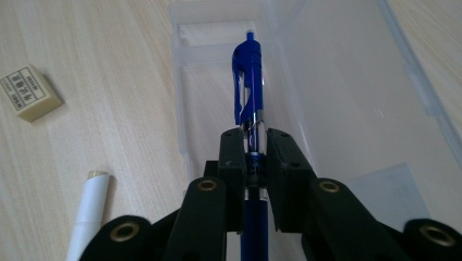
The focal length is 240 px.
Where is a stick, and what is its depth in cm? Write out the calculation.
Pixel: (89, 212)
Edges: (77, 214), (101, 220)
Size in pixels = sqrt((101 - 77)**2 + (220 - 214)**2) = 25 px
Physical size ~ 1.3 cm
Distance from the camera = focal length * physical size / size in pixels = 240 * 1.3 / 25 = 12.5 cm
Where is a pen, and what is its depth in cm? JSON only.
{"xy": [250, 82], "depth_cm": 10.2}
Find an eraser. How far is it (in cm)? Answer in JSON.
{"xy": [29, 92], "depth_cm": 14.8}
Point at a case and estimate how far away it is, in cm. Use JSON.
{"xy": [349, 98], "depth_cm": 17.8}
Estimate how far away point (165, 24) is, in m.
0.192
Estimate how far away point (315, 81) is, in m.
0.181
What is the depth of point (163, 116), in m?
0.163
